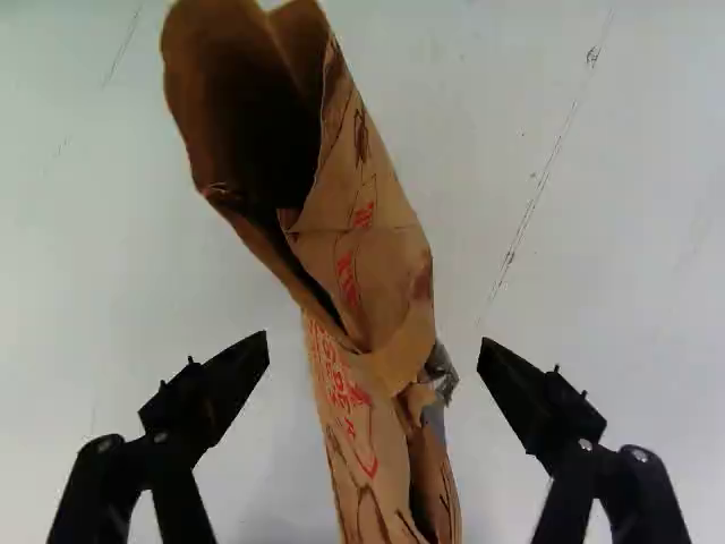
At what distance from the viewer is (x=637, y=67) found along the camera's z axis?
375 mm

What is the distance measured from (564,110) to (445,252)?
265 millimetres

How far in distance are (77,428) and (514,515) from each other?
32.05 inches

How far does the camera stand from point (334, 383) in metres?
0.272

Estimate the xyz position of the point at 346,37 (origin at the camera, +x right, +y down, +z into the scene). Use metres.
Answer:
(-0.037, -0.343, 0.375)

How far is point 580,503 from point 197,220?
49.9 cm

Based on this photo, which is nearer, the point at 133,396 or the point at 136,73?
the point at 136,73

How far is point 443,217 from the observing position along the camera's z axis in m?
0.412

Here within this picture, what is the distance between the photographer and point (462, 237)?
0.416 metres

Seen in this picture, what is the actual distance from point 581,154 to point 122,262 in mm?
727

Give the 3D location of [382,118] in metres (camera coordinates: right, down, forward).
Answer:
(0.014, -0.238, 0.391)

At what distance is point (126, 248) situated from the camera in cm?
42.2

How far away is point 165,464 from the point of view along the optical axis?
93mm

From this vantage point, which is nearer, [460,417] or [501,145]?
[501,145]

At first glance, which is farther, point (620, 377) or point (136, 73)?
point (620, 377)

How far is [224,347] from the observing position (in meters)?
0.444

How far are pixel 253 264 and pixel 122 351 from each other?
0.277 metres

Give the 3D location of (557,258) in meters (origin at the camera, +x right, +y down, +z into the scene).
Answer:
(0.289, -0.037, 0.419)

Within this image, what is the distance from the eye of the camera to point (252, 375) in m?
0.161

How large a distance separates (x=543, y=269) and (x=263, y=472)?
58.9 cm

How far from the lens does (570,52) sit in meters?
0.374
